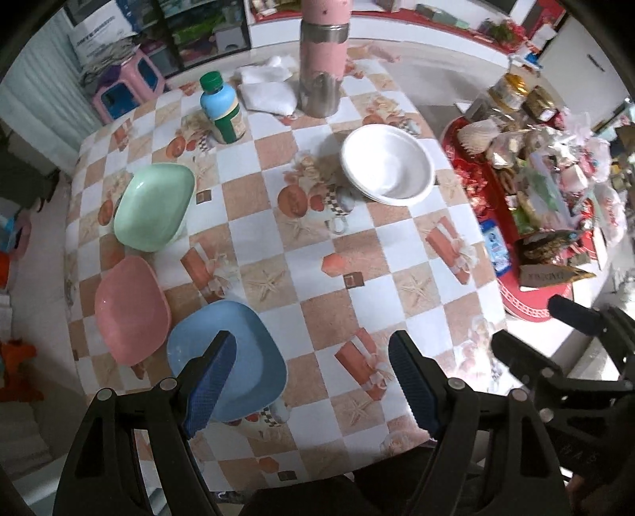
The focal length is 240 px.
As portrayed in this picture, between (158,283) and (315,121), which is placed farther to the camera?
(315,121)

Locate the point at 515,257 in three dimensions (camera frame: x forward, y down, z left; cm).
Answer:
(51.4, -3.9, -58.1)

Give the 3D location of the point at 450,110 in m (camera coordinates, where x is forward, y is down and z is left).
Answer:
(1.032, -0.944, -0.818)

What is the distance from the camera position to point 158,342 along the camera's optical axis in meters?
0.259

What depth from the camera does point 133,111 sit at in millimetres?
346

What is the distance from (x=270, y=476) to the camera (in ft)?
0.822

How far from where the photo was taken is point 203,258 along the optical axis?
0.303 meters

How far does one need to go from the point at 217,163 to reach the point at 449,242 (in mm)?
365

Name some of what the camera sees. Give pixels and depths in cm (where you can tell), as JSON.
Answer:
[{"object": "green-capped bottle", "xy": [224, 108], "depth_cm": 25.9}, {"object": "checked tablecloth", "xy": [317, 278], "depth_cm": 30.3}, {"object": "pink-and-steel flask", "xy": [321, 71], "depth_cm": 25.0}, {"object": "white round bowl", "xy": [387, 164], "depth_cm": 32.7}, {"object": "pink stool", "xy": [127, 85]}]

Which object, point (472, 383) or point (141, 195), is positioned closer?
point (472, 383)

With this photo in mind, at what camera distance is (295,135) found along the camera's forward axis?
0.340 metres

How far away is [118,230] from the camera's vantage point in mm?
281

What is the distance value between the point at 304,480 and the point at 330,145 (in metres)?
0.498

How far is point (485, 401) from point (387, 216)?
0.945 feet

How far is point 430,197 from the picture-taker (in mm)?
321

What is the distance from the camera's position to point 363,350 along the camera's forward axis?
290 millimetres

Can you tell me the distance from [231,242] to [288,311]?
0.117 m

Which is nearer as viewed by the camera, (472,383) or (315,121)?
(472,383)
